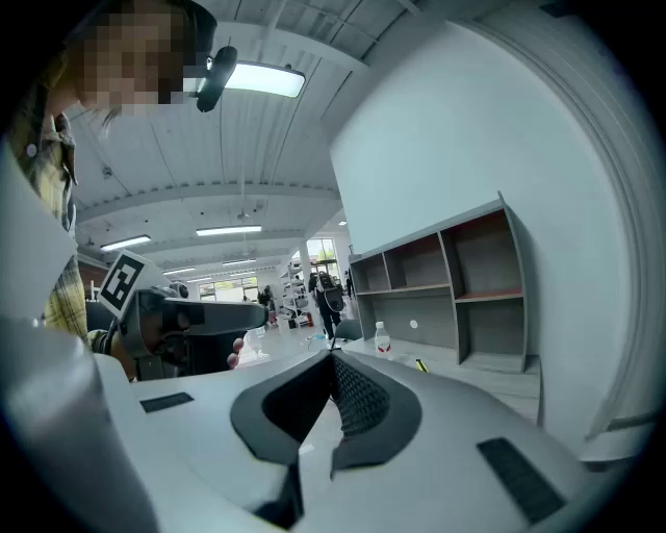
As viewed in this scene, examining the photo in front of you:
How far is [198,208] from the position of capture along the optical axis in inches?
86.97

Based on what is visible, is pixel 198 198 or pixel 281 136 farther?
pixel 198 198

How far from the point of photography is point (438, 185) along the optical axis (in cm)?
61.0

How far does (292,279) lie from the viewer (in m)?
4.69

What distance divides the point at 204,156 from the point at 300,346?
359.7 centimetres

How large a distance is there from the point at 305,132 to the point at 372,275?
1.86m

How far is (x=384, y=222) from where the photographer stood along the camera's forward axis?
93.6 centimetres

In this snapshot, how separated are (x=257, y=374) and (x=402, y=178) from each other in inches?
39.54

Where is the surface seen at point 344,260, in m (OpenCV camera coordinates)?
(0.346, -0.338, 4.770)

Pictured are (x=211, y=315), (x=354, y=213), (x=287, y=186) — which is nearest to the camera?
(x=211, y=315)

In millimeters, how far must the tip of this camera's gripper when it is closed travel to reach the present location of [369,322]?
1075

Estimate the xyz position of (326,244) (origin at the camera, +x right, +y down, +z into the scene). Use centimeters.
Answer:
(-23.2, -86.7, 484.9)

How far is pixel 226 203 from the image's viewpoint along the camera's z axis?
2.38m

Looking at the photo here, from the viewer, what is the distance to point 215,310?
116 millimetres

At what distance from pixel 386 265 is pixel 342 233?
4206mm

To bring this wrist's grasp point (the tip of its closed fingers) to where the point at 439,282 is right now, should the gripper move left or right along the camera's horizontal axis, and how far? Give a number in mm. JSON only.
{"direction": "right", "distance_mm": 527}

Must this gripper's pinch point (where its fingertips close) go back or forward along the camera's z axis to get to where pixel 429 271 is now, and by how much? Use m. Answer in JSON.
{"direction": "forward", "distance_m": 0.619}

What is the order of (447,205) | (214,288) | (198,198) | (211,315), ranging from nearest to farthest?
(211,315) → (447,205) → (198,198) → (214,288)

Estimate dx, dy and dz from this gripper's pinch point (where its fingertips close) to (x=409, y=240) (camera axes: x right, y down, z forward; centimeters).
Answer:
(35.4, -19.5, 56.5)

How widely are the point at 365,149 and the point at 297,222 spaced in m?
3.21

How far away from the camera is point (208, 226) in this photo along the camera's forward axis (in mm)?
2865

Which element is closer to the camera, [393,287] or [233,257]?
[393,287]

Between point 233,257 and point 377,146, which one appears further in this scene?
point 233,257

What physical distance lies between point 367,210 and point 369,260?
0.35m

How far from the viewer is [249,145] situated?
146.7 centimetres

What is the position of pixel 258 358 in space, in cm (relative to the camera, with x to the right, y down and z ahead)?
(-148.2, 171.4, 270.3)

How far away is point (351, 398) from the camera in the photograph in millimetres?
78
